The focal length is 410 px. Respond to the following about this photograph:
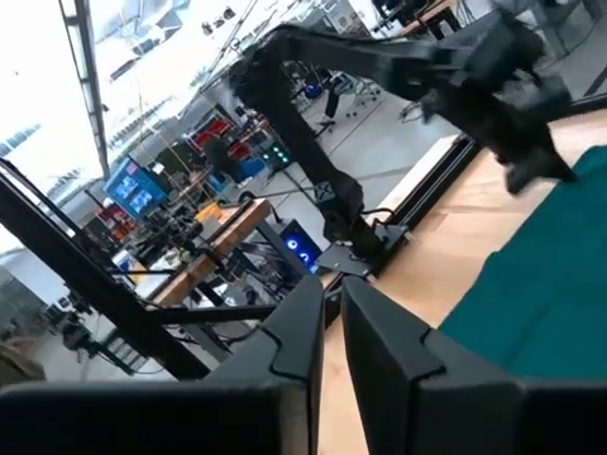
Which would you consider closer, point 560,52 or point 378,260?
point 378,260

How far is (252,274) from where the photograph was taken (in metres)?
3.150

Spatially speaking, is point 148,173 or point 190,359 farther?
point 148,173

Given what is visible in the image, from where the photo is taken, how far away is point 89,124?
4.195 m

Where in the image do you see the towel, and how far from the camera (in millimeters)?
(603,278), 416 millimeters

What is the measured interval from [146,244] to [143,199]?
0.771 meters

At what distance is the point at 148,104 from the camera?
14.795 feet

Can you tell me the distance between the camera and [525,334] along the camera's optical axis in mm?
429

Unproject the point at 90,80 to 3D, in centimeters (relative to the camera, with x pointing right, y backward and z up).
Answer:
(-190.8, -361.2, 132.0)

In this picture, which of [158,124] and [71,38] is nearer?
[71,38]

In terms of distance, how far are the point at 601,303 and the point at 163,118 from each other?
4781mm

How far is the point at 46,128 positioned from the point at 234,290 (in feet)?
8.581

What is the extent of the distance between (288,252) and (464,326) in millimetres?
1670

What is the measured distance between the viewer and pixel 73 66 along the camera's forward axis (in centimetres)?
345.6

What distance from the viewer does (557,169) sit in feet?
1.771

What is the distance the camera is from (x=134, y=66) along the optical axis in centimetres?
441.9

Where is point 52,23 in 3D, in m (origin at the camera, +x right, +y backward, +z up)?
(-1.810, -2.894, 1.474)

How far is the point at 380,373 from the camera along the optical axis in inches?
3.13
